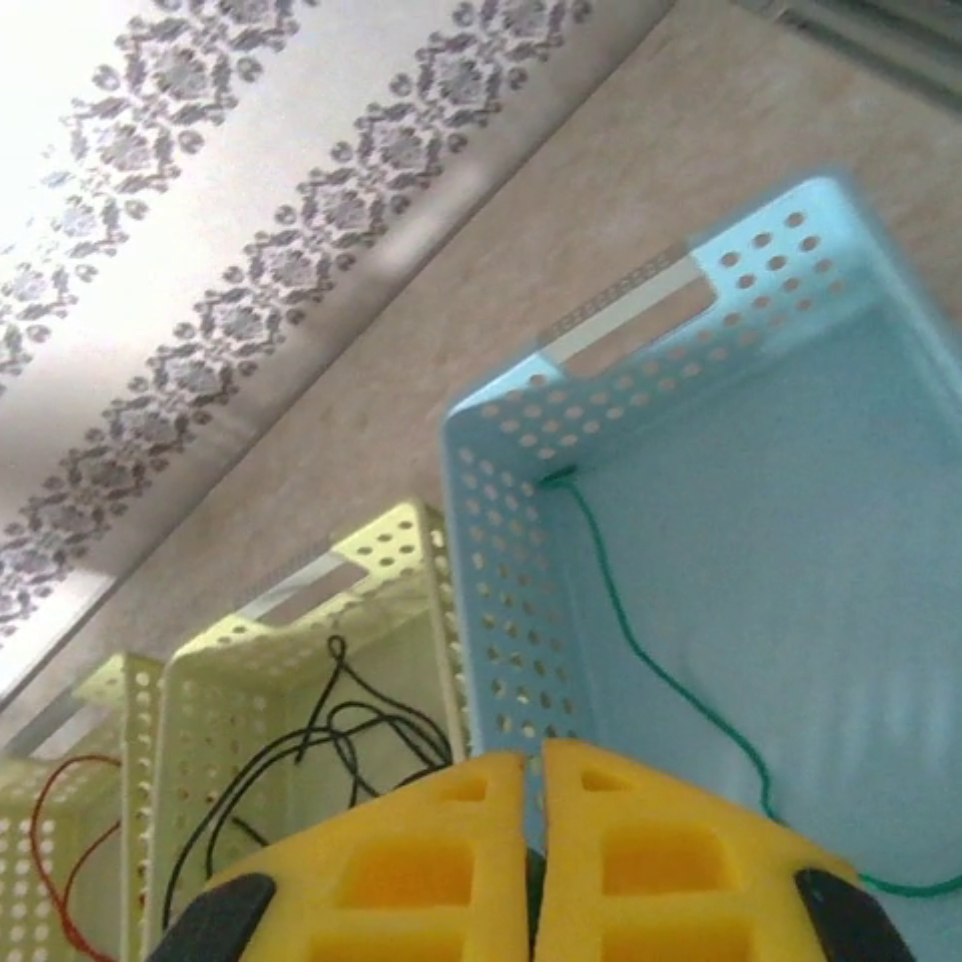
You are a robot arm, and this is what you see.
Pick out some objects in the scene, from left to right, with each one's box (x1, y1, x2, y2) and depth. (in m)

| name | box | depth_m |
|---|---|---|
| yellow plastic basket | [146, 501, 467, 946] | 0.488 |
| black cord | [162, 635, 451, 930] | 0.425 |

